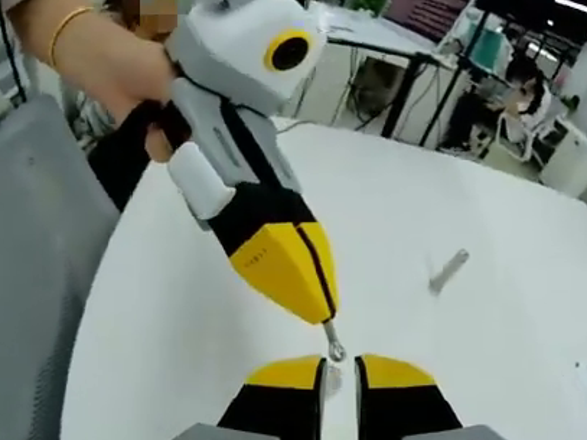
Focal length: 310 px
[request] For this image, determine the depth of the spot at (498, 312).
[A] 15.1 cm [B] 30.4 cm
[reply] B
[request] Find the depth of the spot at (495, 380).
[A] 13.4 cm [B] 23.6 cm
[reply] B
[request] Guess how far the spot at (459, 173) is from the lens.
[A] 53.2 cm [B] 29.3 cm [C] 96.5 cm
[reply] A
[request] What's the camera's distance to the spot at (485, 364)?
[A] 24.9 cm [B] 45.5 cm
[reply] A
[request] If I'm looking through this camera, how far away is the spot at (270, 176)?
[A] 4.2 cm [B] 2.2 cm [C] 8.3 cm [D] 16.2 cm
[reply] D
